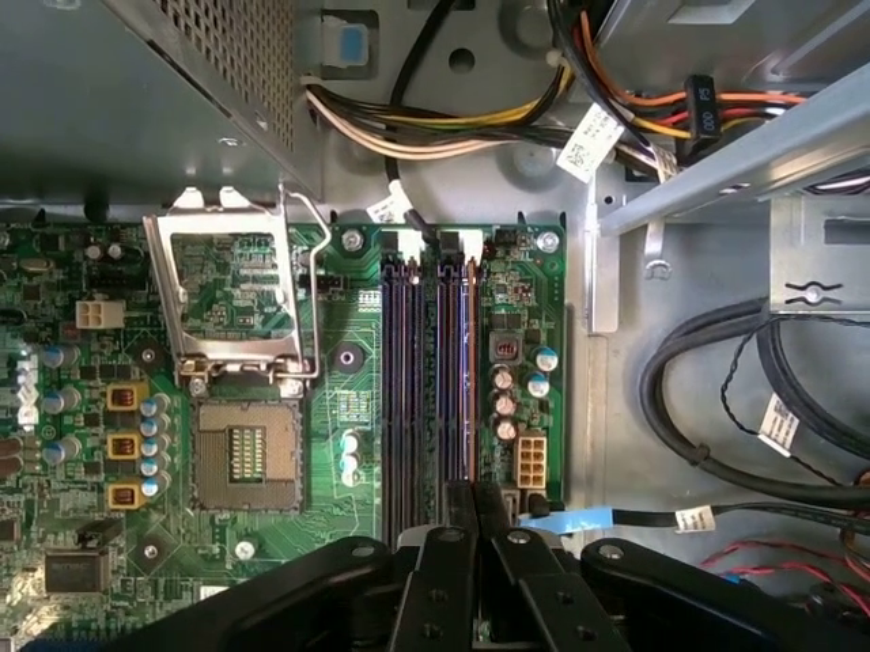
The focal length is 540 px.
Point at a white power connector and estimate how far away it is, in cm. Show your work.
Pixel: (529, 463)
Edge pixels: (530, 436), (530, 488)
Apparent size = 488 - 436 = 52 px
Physical size ≈ 1.8 cm
Distance = focal length × physical size / apparent size = 540 × 1.8 / 52 = 18.7 cm
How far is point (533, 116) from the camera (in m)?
0.193
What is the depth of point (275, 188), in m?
0.174
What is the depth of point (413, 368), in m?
0.196
